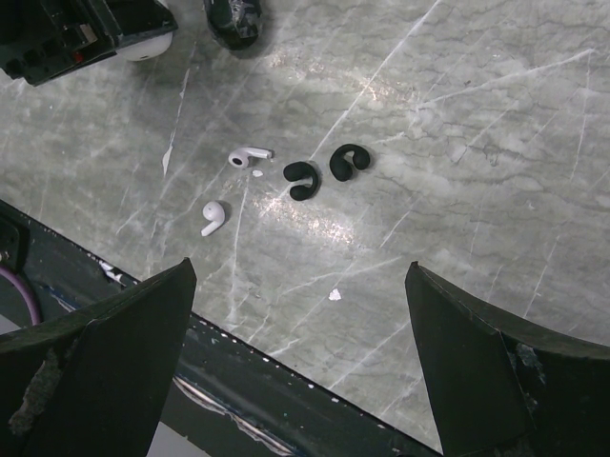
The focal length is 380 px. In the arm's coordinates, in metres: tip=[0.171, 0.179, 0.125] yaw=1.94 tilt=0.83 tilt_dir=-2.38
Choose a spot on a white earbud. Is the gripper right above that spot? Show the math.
White earbud: pixel (213, 209)
Going straight down, the gripper lands at: (373, 234)
Offset right in the picture ≈ -0.122 m
Offset up in the picture ≈ 0.014 m
Picture right, in the arm's axes = (cos(yaw), sin(yaw)) = (cos(1.94), sin(1.94)) = (-0.361, 0.933)
Picture up, in the arm's axes = (-sin(yaw), cos(yaw)) = (-0.933, -0.361)
Move = offset right × picture right + offset up × picture up = -0.122 × (-0.361, 0.933) + 0.014 × (-0.933, -0.361) = (0.031, -0.119) m
New position = tip + move = (0.171, 0.179) + (0.031, -0.119) = (0.202, 0.060) m
Length of the move = √(0.031² + (-0.119)²) = 0.123 m
Lined up (within 0.02 m)? 0.123 ≥ 0.02, so no
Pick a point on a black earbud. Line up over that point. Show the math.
Black earbud: pixel (341, 170)
Going straight down, the gripper lands at: (373, 234)
Offset right in the picture ≈ -0.019 m
Offset up in the picture ≈ 0.043 m
Picture right, in the arm's axes = (cos(yaw), sin(yaw)) = (cos(1.94), sin(1.94)) = (-0.361, 0.933)
Picture up, in the arm's axes = (-sin(yaw), cos(yaw)) = (-0.933, -0.361)
Move = offset right × picture right + offset up × picture up = -0.019 × (-0.361, 0.933) + 0.043 × (-0.933, -0.361) = (-0.033, -0.033) m
New position = tip + move = (0.171, 0.179) + (-0.033, -0.033) = (0.138, 0.146) m
Length of the move = √((-0.033)² + (-0.033)²) = 0.047 m
Already lined up (within 0.02 m)? 0.047 ≥ 0.02, so no
